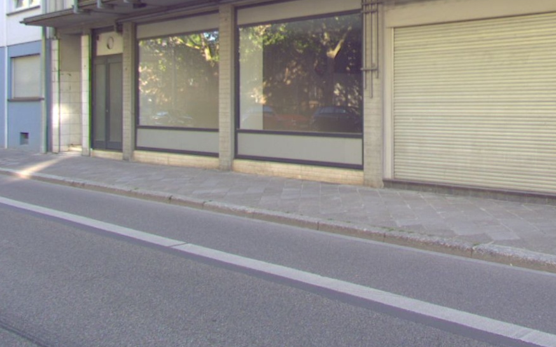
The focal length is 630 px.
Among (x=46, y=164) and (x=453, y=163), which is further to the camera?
(x=46, y=164)

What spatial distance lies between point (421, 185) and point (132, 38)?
30.3 feet

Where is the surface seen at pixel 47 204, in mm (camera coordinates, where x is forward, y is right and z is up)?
(10883, -3671, -447)

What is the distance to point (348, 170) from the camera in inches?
436

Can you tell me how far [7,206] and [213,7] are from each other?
554 cm

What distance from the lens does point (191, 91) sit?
17268 millimetres

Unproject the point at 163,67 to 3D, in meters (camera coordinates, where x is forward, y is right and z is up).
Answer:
(16.63, -2.94, 2.68)

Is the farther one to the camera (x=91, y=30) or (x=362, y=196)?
(x=91, y=30)

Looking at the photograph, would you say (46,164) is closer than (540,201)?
No

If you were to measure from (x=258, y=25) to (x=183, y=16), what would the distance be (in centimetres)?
262

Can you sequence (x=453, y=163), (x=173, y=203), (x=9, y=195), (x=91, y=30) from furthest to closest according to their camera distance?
(x=91, y=30)
(x=9, y=195)
(x=173, y=203)
(x=453, y=163)

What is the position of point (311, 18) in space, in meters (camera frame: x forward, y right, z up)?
(11.36, 0.61, 2.74)

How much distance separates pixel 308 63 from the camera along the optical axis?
20.1 metres

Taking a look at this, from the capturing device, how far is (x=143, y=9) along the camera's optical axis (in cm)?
1453

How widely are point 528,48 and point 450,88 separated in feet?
4.53

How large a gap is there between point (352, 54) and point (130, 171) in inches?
382

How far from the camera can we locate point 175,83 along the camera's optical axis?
17.0m

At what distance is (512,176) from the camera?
28.6 ft

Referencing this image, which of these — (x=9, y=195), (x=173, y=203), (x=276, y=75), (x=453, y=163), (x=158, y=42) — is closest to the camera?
(x=453, y=163)

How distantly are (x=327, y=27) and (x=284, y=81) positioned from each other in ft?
21.9

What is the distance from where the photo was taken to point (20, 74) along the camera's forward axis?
70.4 ft

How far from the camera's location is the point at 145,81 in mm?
16353

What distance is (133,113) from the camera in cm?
1626
